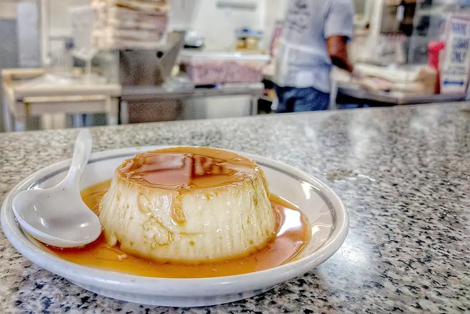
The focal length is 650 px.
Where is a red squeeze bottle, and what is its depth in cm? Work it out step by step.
Position in the image: (435, 60)
Edges: (434, 41), (437, 93)
Apparent size = √((437 - 434)² + (93 - 41)²) = 52 px
Real size ≈ 27.5 cm
Depth = focal length · real size / apparent size = 650 · 27.5 / 52 = 343.8 cm
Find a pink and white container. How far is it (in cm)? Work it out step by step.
Position in the image: (224, 67)
Edges: (186, 66), (261, 67)
Apparent size = √((261 - 186)² + (67 - 66)²) = 75 px
Real size ≈ 40.0 cm
Depth = focal length · real size / apparent size = 650 · 40.0 / 75 = 346.7 cm
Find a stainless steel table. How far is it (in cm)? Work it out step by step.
Position in the image: (190, 94)
Edges: (121, 96), (263, 90)
Apparent size = √((263 - 121)² + (96 - 90)²) = 142 px
Real size ≈ 72.8 cm
Depth = focal length · real size / apparent size = 650 · 72.8 / 142 = 333.2 cm
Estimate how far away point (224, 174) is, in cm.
131.7
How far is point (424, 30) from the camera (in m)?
3.618
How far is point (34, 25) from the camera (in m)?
4.219
